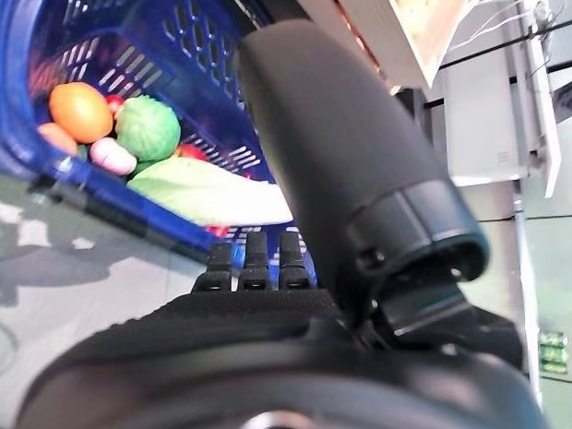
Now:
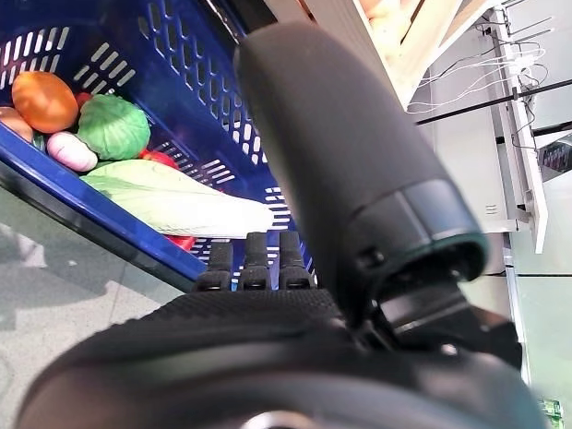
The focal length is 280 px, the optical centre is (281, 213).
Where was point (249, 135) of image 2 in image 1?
hidden
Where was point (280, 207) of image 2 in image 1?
hidden
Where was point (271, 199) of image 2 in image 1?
hidden
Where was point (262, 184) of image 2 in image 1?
hidden
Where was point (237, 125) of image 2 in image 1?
hidden
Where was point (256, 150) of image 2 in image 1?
hidden
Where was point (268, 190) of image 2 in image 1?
hidden
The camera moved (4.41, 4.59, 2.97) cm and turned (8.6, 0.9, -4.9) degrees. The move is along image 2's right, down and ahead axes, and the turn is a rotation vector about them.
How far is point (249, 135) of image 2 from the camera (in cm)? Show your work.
Match in image 1: hidden, so can't triangulate
Depth ~ 44.9 cm
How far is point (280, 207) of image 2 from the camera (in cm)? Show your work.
Match in image 1: hidden, so can't triangulate
Depth ~ 49.0 cm
